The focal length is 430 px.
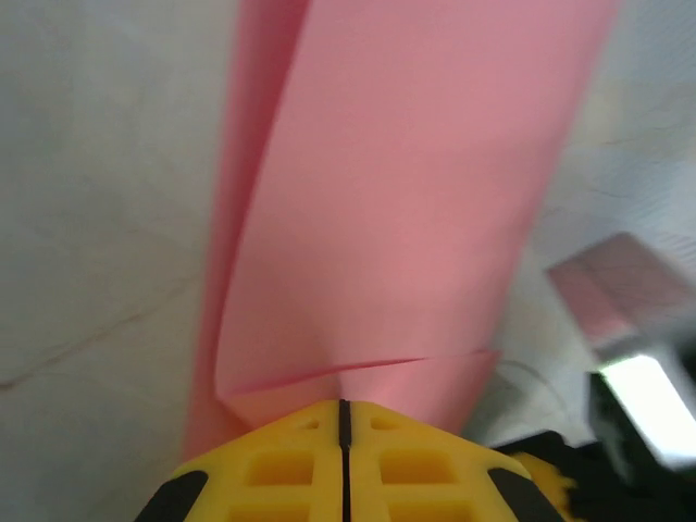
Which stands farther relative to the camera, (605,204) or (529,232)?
(605,204)

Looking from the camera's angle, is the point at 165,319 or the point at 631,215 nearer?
the point at 165,319

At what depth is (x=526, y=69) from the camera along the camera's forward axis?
104mm

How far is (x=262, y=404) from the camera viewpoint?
84mm

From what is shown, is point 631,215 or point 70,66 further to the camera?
point 631,215

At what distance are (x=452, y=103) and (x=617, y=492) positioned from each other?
115mm

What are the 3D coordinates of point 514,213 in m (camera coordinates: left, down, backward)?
(-0.050, -0.014, -0.123)

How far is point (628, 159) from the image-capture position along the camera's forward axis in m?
0.176

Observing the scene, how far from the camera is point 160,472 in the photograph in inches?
2.92

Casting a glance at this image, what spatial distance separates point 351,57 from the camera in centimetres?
7.1

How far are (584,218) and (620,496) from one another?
0.097 meters

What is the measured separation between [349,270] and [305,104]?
0.034 meters

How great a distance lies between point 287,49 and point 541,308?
0.468 feet

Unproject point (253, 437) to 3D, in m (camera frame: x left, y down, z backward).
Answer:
(0.015, 0.030, -0.073)

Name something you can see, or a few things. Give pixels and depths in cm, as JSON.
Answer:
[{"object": "paper", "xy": [402, 196], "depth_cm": 9.0}]

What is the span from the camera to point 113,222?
0.184ft

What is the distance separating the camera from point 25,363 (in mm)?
55

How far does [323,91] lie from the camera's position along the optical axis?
0.070m
